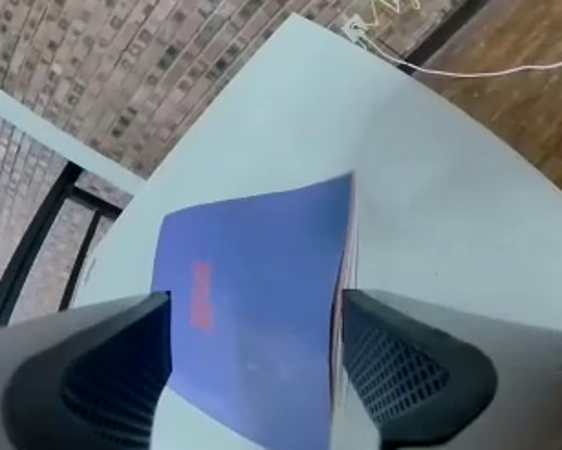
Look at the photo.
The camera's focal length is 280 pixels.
estimated depth of the point at 17,222: 54.1 in.
depth reading for the point at 374,30: 36.8 in.
estimated depth of the point at 218,147: 12.9 in.
camera-nearest of the point at 509,266 and the point at 50,174: The point at 509,266.
